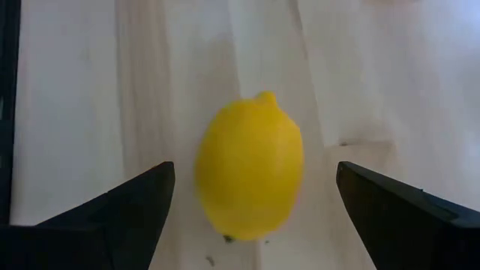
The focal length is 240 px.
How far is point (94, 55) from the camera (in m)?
0.160
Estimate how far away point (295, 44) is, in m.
0.162
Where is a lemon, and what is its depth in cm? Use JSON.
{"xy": [250, 165], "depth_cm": 9.8}
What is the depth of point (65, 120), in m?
0.151
